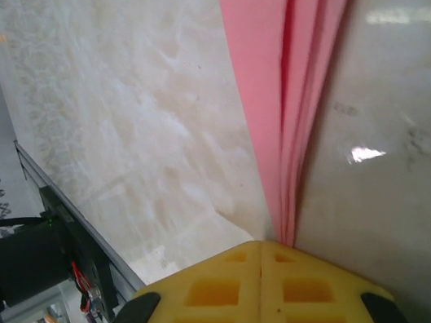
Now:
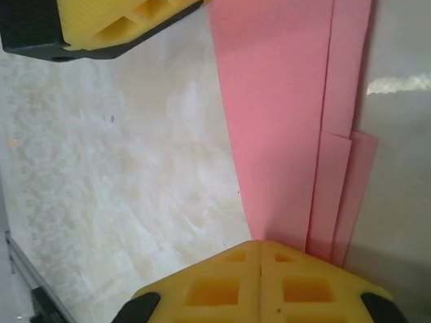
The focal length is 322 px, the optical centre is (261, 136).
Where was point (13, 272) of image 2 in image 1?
[25, 178]
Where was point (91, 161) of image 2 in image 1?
[69, 25]
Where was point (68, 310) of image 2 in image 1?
[71, 200]
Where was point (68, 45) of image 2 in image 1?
out of view
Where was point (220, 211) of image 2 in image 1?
[193, 24]
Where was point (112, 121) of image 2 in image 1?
out of view
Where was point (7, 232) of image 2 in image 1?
[15, 140]
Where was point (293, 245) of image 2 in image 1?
moved
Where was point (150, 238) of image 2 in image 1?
[128, 92]
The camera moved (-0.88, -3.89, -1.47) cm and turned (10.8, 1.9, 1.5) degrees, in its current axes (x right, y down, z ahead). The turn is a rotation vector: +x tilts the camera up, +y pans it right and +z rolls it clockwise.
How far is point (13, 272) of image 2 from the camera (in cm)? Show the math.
In image 1: (25, 178)
Lens distortion: small
With the camera's turn undone = (25, 178) rotated by (-10.8, -1.9, -1.5) degrees = (-1, 251)
Shift in y = 251 - 272 = -21 px
Pixels from centre = 251 - 136 = 115 px
Depth = (focal length * move down - pixels from centre * move ahead) / shift = (322 * (-3.89) - 115 * (-1.47)) / (-21) = (-1252.58 - (-169.05)) / (-21) = -1083.53 / (-21) = 51.6 cm
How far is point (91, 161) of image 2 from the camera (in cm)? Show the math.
In image 1: (69, 25)
Lens distortion: small
With the camera's turn undone = (69, 25) rotated by (-10.8, -1.9, -1.5) degrees = (61, 93)
Shift in y = 93 - 161 = -68 px
Pixels from centre = 93 - 136 = -43 px
Depth = (focal length * move down - pixels from centre * move ahead) / shift = (322 * (-3.89) - (-43) * (-1.47)) / (-68) = (-1252.58 - 63.21) / (-68) = -1315.79 / (-68) = 19.3 cm
